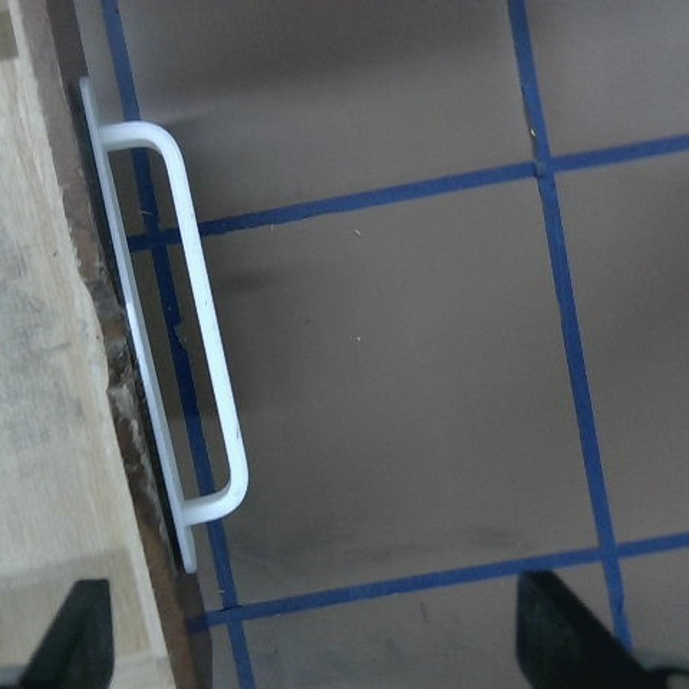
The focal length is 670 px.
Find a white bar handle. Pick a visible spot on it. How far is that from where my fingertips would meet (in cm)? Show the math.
Where the fingertips would meet: at (309, 587), depth ≈ 16.0 cm
White bar handle: at (128, 135), depth ≈ 26.7 cm
Forward = object depth − fingertip depth = 26.7 − 16.0 = 10.7 cm
Right of the fingertips ≈ -6.4 cm
Down from the fingertips ≈ -14.2 cm
Total distance = √(forward² + right² + down²) = √(10.7² + (-6.4)² + (-14.2)²) = 18.9 cm
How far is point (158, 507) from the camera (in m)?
0.246
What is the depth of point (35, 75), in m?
0.239
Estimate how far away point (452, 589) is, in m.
0.420
